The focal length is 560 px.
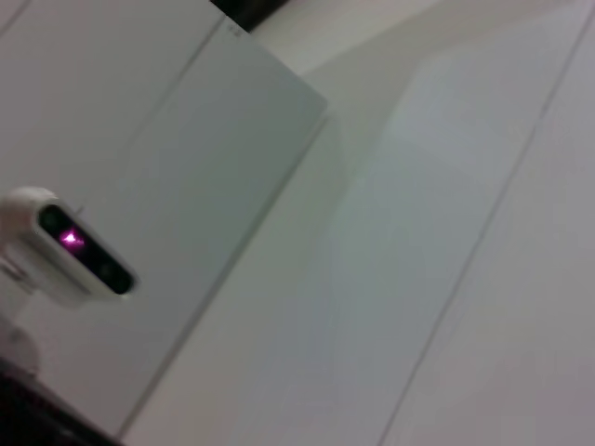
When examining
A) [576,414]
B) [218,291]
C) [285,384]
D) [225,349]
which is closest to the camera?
[576,414]

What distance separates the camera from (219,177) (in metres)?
1.411

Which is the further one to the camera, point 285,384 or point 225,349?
point 225,349

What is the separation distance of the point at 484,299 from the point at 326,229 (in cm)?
43.1

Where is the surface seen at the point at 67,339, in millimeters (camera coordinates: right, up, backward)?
(-524, -254, -1259)

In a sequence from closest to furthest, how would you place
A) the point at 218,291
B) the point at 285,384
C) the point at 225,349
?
1. the point at 285,384
2. the point at 225,349
3. the point at 218,291

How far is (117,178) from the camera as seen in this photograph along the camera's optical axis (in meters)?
1.319

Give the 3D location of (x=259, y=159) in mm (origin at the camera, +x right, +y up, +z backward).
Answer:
(-114, 171, -1452)

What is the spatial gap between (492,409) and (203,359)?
2.458ft

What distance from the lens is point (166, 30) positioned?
4.530ft

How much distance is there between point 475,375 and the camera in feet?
2.097

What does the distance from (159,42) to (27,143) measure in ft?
1.277

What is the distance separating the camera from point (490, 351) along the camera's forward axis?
643 millimetres

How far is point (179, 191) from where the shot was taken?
1.371 m

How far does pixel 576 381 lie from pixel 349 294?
40.4 cm

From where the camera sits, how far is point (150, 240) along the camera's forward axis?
133.9cm

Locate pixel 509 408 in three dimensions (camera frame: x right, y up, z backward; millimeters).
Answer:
(212, -189, -585)

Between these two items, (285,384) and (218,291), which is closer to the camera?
(285,384)

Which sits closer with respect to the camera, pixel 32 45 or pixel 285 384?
pixel 285 384

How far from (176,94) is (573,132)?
94.2cm

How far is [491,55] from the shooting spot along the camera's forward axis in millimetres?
994

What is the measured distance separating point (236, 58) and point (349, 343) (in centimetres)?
89.0

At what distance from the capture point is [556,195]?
0.701 metres
